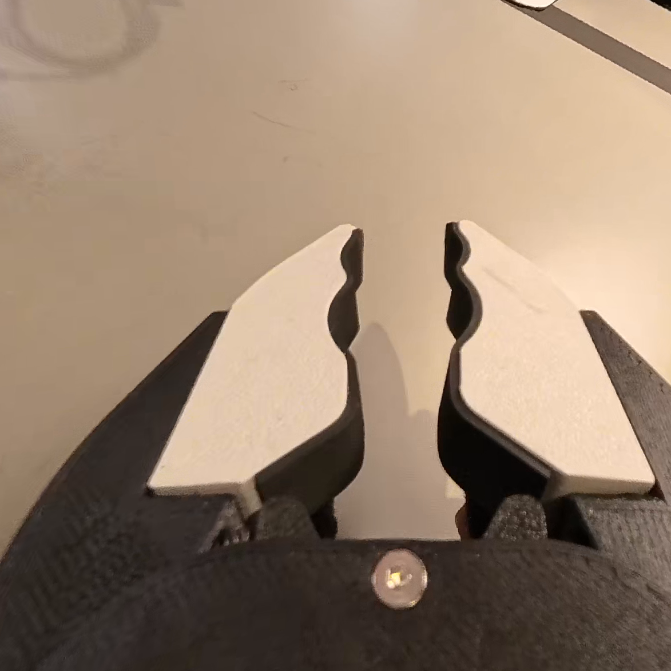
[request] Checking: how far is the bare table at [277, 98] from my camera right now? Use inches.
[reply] Around 10.1 inches.
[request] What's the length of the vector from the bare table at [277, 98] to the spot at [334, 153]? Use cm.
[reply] I get 5.3 centimeters.
